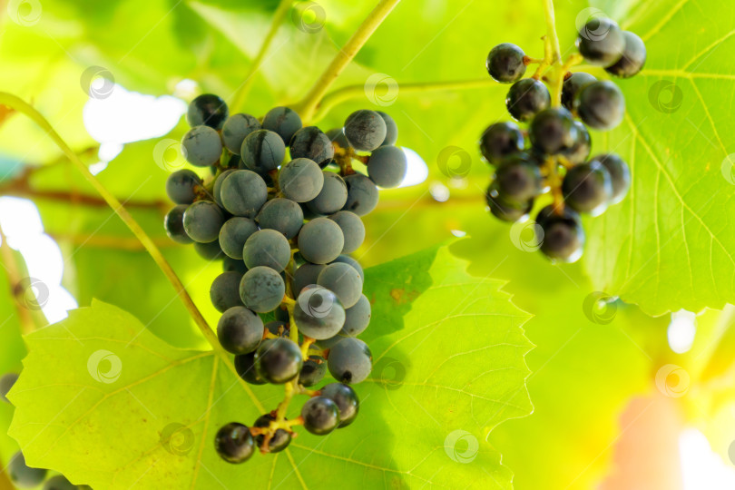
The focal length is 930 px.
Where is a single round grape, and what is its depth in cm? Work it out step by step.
Location: (561, 234)
Endpoints: (550, 205), (571, 261)
Size in the image = sqrt((571 - 550)^2 + (261 - 205)^2) = 60 px
True size: about 1.6 cm
Distance from the camera = focal length * true size / size in the image = 930 * 1.6 / 60 = 24.8 cm
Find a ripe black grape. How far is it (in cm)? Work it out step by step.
Location: (527, 99)
Endpoints: (508, 111), (545, 87)
Size in the image = sqrt((545 - 508)^2 + (111 - 87)^2) = 44 px
True size: about 1.3 cm
Distance from the camera = focal length * true size / size in the image = 930 * 1.3 / 44 = 27.5 cm
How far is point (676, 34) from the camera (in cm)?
38.2
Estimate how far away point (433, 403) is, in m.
0.34
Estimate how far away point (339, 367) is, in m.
0.29
